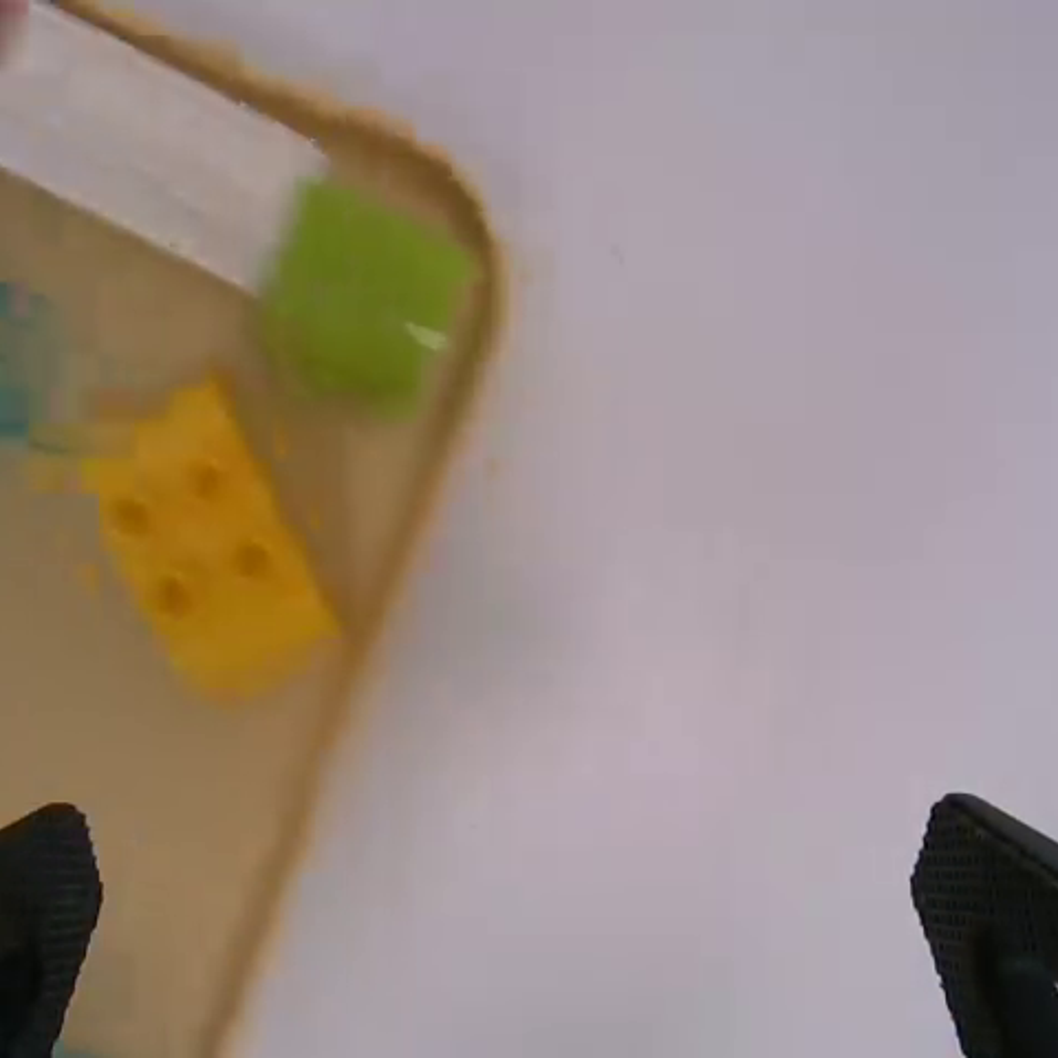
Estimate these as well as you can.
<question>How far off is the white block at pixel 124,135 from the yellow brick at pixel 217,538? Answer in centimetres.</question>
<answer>~8.1 centimetres</answer>
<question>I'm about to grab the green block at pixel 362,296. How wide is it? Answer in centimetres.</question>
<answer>~3.5 centimetres</answer>
